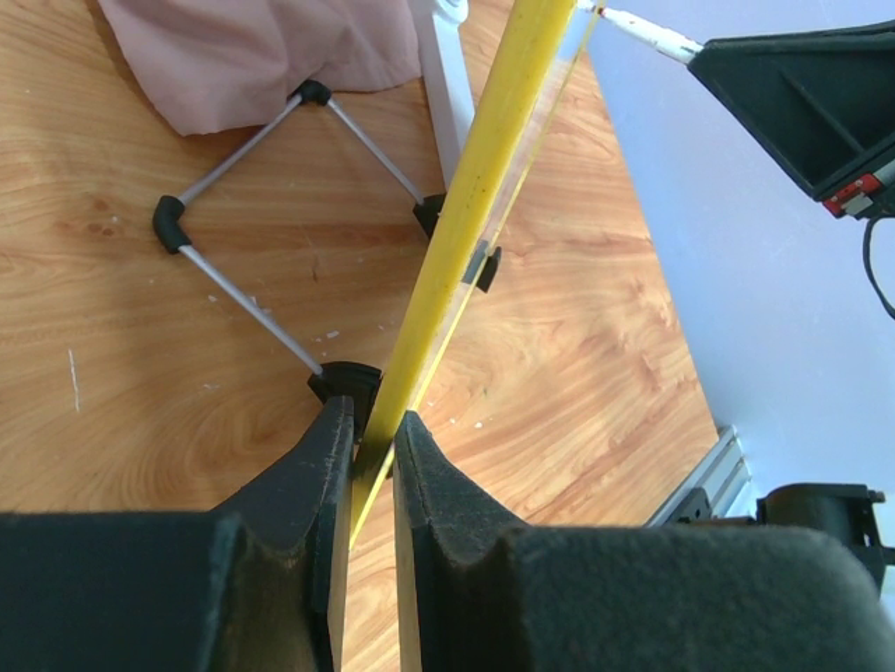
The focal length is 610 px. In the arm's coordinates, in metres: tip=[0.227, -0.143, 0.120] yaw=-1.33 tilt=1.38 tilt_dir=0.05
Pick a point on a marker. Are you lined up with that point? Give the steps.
Marker: pixel (671, 42)
Spot straight below the gripper: (160, 481)
Error right in the picture ≈ 0.129 m
Error up in the picture ≈ 0.195 m
Picture right, in the arm's axes = (cos(yaw), sin(yaw)) = (cos(-1.33), sin(-1.33)) = (0.238, -0.971)
Picture up, in the arm's axes = (-sin(yaw), cos(yaw)) = (0.971, 0.238)
Move = error right · picture right + error up · picture up = 0.129 · (0.238, -0.971) + 0.195 · (0.971, 0.238) = (0.220, -0.079) m
Target = tip + move = (0.227, -0.143) + (0.220, -0.079) = (0.447, -0.222) m
Length of the move = √(0.220² + (-0.079)²) = 0.234 m
Lined up (within 0.02 m)? 0.234 ≥ 0.02, so no
